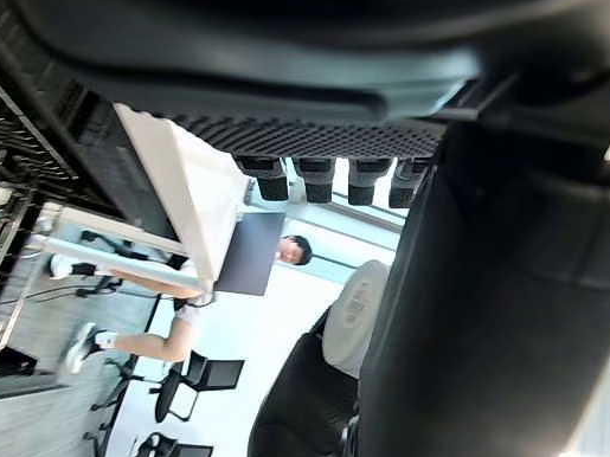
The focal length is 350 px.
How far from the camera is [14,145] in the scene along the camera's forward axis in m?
0.542

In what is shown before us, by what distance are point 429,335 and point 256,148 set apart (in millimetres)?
65

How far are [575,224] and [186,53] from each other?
50mm

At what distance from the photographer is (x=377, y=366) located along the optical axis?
0.058 m

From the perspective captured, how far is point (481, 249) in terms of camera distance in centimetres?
4.2

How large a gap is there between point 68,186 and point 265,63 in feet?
2.346

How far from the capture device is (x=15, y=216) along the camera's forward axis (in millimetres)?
628

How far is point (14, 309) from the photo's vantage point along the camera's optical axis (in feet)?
2.001

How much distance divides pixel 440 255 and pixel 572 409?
0.027 metres

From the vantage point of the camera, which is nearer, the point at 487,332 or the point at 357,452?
the point at 487,332

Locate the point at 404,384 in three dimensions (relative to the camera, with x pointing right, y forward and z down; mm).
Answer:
(15, 50, 24)

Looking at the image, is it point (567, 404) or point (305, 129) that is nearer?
point (567, 404)

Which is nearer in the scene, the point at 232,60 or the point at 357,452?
the point at 232,60

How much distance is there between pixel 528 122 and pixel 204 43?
0.039 metres

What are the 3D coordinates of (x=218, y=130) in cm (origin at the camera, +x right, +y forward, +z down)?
(-1.9, 8.4, -2.2)

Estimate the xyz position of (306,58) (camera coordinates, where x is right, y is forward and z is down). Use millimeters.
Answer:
(0, 44, -20)

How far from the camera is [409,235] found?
0.186 feet

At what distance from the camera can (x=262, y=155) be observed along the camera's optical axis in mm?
101

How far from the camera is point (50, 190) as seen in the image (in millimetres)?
654

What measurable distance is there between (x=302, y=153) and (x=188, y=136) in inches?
10.02

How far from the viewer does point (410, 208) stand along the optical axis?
0.062m
